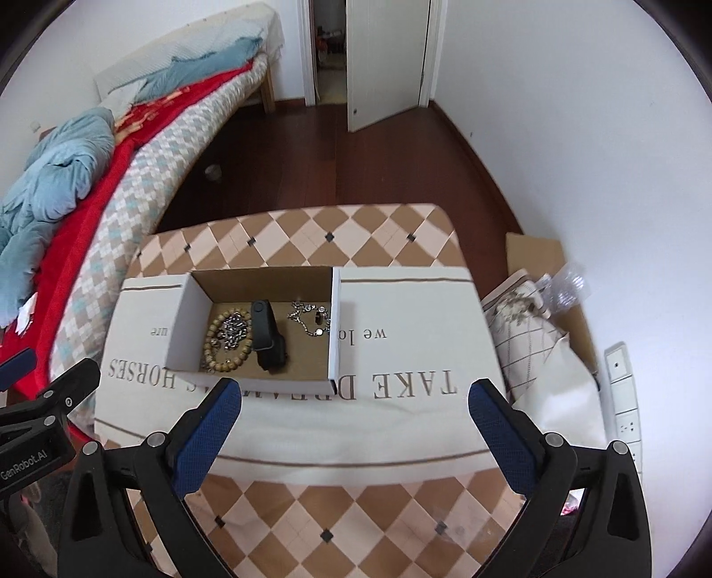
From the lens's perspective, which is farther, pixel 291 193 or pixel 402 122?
pixel 402 122

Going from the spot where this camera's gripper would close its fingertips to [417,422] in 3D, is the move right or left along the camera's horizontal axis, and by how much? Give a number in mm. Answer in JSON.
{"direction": "right", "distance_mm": 67}

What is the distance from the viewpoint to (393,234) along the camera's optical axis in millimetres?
399

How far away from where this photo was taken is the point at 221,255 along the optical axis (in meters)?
0.38

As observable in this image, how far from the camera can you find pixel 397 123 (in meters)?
1.49

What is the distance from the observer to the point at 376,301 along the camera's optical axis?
1.127 ft

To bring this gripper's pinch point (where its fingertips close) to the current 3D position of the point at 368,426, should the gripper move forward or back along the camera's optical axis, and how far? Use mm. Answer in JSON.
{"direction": "forward", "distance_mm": 140}

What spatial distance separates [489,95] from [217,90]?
125.6cm

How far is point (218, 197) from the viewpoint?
113.1 cm

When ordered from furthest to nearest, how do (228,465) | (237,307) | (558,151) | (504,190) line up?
1. (504,190)
2. (558,151)
3. (237,307)
4. (228,465)

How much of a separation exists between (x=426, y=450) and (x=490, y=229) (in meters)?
1.04

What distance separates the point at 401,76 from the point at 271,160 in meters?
1.05

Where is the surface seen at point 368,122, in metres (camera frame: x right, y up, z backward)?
(0.090, 1.110, -1.433)

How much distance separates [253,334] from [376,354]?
0.14m

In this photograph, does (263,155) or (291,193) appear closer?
(291,193)

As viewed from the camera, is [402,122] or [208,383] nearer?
[208,383]

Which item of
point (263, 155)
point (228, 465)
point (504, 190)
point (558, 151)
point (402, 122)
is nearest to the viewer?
point (228, 465)

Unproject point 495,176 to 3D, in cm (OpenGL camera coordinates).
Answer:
(66.7, 59.4, -107.3)

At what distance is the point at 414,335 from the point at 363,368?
0.240 feet

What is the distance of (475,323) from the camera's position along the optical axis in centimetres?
32.9

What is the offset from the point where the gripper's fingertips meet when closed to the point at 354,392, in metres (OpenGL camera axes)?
(-0.001, -0.061, -0.158)

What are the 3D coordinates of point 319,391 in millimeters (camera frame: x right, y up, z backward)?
(-35, -90, -267)

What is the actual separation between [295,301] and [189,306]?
132 mm

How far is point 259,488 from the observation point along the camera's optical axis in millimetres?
231

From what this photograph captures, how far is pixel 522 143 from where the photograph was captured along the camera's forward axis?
2.631 ft

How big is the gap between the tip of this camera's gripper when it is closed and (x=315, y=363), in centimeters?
18.2

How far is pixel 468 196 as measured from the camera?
1.14 m
